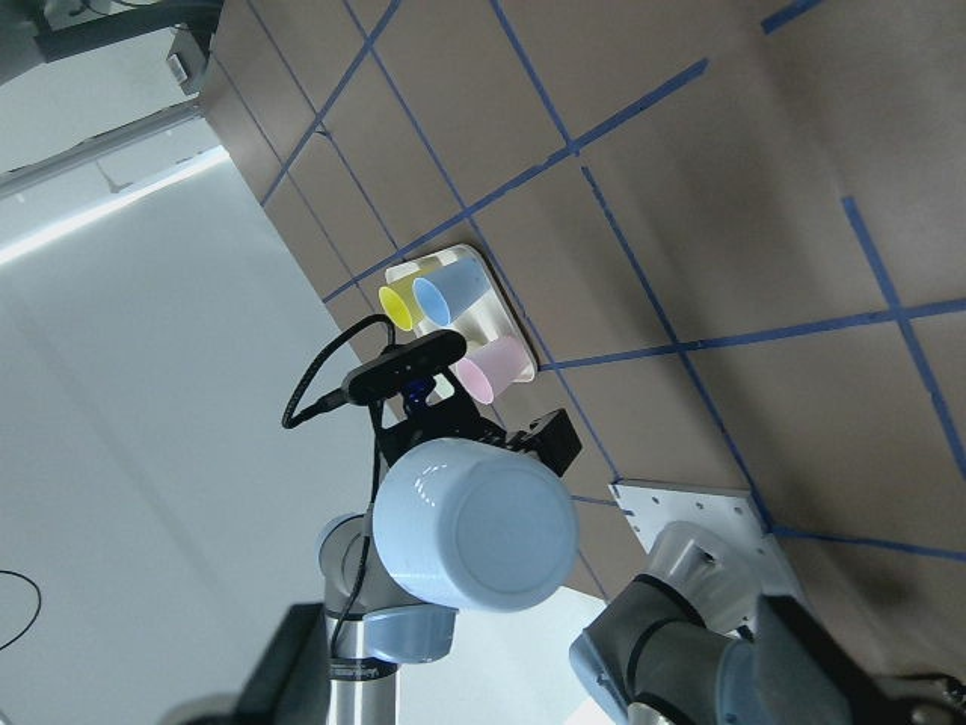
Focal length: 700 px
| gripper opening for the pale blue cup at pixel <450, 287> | 6.5 cm |
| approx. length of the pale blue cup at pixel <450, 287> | 10.2 cm |
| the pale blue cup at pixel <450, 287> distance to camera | 92.6 cm |
